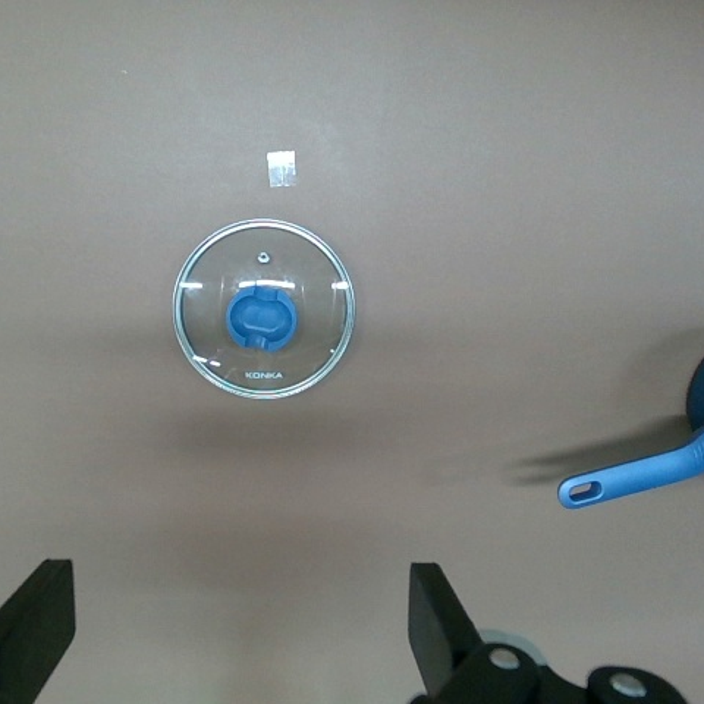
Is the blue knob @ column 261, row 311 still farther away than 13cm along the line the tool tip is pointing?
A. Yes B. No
A
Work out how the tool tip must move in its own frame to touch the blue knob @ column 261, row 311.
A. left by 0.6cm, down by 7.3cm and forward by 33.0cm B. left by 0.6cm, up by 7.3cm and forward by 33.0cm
B
